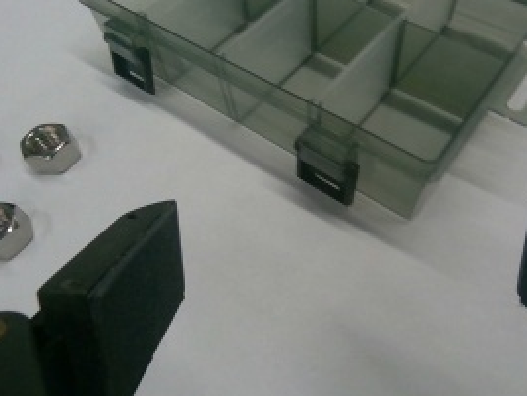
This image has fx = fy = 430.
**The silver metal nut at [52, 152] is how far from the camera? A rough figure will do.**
188 millimetres

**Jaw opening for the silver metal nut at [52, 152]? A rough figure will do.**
23 millimetres

